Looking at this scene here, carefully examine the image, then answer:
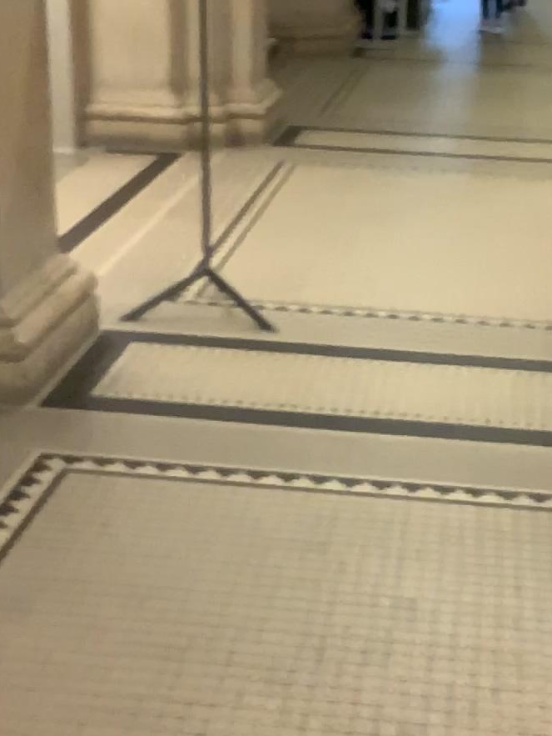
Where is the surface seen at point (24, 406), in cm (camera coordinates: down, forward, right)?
(11, 379, -69)

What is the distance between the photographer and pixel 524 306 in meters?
4.66

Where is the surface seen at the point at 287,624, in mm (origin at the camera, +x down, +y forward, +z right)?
(521, 2730, 23)

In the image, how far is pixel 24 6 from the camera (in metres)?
3.77

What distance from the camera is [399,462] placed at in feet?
11.4

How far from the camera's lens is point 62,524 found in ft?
10.3

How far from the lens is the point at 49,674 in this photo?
2.55 m

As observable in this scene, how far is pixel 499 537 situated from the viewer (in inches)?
122

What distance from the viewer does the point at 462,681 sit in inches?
99.8

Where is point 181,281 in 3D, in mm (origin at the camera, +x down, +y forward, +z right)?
(-310, 4848, -337)

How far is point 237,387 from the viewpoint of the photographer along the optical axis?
395 centimetres

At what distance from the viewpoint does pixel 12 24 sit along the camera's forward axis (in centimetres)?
373
